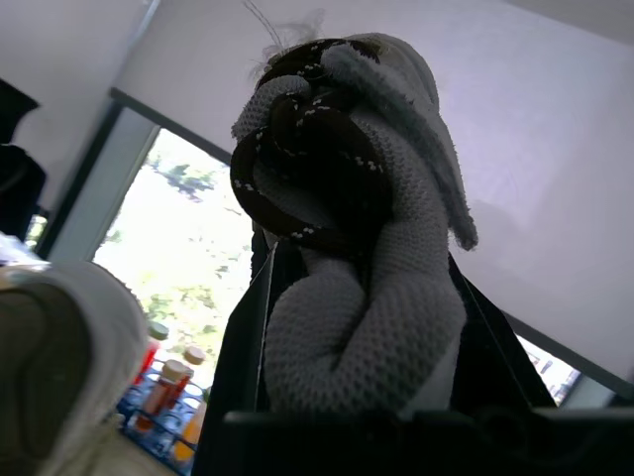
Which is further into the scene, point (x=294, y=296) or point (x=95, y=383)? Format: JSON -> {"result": "point (x=95, y=383)"}
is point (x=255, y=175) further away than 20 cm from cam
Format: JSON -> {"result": false}
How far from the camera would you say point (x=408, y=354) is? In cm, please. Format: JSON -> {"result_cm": 6.3}
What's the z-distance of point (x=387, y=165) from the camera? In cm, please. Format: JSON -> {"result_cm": 6.6}
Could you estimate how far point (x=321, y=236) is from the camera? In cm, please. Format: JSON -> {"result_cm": 6.5}
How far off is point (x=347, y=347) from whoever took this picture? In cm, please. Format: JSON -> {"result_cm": 6.2}
